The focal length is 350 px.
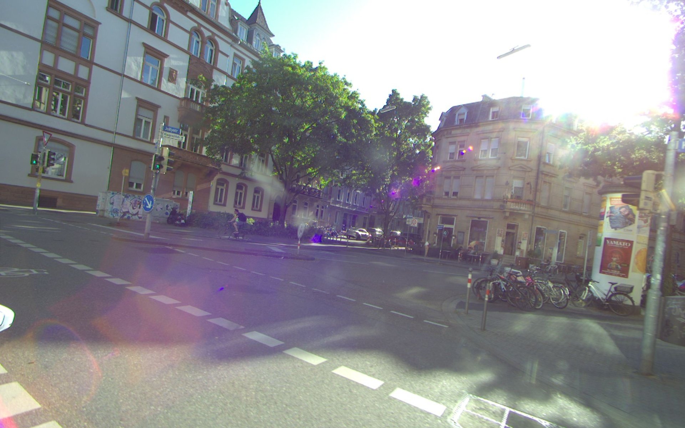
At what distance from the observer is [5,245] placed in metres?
8.09

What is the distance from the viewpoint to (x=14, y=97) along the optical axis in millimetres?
20638

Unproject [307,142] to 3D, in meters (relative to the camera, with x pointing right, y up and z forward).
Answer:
(-2.35, 5.02, 22.63)

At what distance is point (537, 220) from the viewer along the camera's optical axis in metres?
30.7

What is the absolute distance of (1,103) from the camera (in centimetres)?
2011

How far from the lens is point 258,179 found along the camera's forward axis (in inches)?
1474

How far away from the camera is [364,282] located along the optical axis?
10.9 meters

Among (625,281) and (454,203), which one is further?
(454,203)

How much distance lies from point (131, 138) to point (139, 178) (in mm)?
2920

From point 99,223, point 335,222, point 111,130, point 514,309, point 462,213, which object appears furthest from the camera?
point 335,222

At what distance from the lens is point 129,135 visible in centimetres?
2601

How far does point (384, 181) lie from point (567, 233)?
57.5 feet

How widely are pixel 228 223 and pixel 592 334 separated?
2211cm

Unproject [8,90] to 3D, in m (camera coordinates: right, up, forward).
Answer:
(-19.41, 7.39, 20.37)

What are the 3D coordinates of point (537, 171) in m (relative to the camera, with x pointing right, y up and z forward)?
(16.76, 4.37, 30.49)

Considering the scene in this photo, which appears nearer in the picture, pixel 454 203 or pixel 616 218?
pixel 616 218

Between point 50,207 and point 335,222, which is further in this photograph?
point 335,222

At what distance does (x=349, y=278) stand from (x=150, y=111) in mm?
24158

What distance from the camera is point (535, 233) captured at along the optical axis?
3068cm

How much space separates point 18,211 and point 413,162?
28.9 metres

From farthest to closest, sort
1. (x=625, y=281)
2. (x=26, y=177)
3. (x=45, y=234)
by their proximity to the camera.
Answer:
(x=26, y=177) → (x=625, y=281) → (x=45, y=234)

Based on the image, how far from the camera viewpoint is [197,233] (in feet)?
71.0

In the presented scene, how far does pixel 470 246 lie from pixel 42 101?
119 feet
